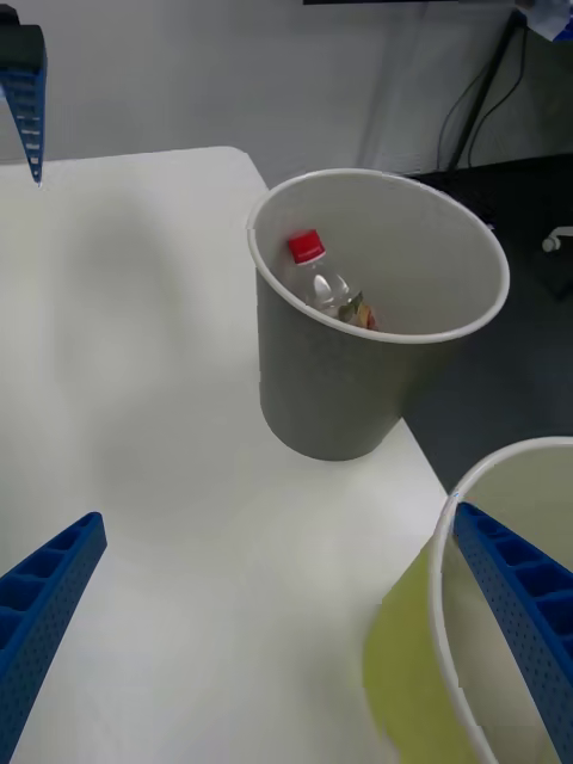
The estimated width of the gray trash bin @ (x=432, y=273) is 7 in.
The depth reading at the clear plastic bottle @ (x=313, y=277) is 17 in.
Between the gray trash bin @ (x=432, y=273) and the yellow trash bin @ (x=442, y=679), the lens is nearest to the yellow trash bin.
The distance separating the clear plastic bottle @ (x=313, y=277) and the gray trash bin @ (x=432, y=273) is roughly 5 in.
